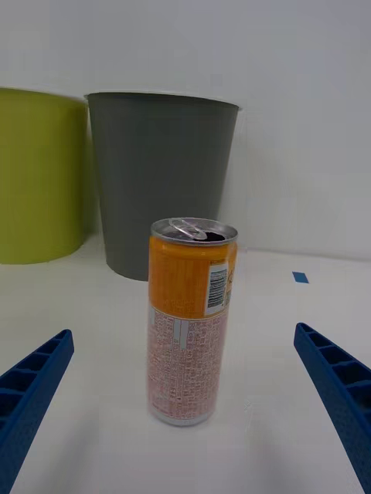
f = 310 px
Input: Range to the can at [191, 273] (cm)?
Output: 16.1 centimetres
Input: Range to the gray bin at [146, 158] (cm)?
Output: 34.3 centimetres
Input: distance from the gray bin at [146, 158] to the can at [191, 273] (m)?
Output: 0.221 metres
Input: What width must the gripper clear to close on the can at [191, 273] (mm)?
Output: 47 millimetres
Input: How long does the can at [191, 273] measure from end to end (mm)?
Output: 137 millimetres
